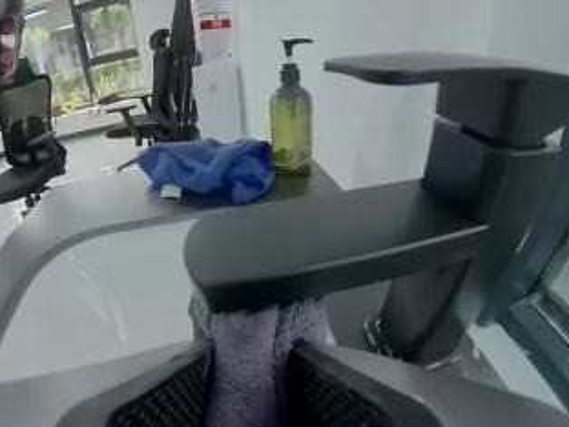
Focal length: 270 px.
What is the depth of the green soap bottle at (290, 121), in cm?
37.0
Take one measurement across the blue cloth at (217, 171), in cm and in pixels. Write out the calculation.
Actual size ≈ 19.5 cm
Opposite edges: (144, 171), (274, 171)
Size in pixels = 274 - 144 = 130 px
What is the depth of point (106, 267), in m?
0.285
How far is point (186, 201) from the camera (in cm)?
36.5
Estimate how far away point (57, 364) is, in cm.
18.6
